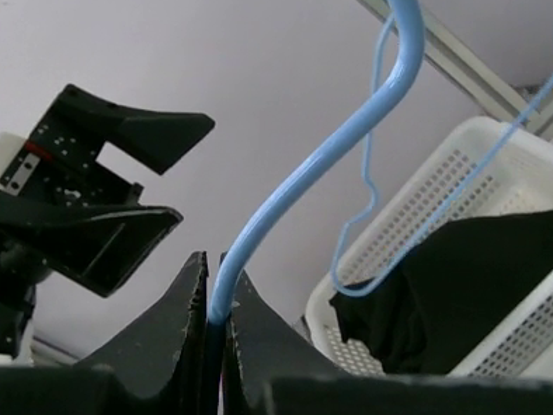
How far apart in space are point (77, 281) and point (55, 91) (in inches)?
17.39

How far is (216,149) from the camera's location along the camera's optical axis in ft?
2.554

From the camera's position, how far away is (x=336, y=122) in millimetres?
791

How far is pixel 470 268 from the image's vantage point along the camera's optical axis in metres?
0.560

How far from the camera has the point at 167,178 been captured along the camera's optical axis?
2.576ft

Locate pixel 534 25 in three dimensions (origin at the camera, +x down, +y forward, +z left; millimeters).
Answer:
(-254, 784, -357)

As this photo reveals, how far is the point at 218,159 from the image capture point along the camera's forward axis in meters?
0.786

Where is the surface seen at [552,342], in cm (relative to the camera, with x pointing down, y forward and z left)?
(13.7, 58.9, -27.9)

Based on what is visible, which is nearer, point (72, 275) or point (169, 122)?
point (72, 275)

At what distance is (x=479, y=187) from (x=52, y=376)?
2.481 ft

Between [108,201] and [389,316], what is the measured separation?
307mm

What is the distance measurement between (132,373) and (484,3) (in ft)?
2.645

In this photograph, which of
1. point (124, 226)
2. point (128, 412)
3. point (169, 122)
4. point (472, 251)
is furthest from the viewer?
point (472, 251)

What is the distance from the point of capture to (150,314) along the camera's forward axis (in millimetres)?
98

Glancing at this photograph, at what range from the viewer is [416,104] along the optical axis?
0.797m

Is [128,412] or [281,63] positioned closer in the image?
[128,412]

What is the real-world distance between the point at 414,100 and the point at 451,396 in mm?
798

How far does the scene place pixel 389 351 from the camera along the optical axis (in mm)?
579

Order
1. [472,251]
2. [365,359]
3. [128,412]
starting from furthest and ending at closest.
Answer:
[365,359]
[472,251]
[128,412]

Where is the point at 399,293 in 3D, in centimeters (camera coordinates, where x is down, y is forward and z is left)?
(8.8, 58.2, -12.5)

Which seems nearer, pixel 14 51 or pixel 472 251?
pixel 472 251

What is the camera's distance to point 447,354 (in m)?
0.541

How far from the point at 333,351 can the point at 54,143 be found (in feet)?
1.494
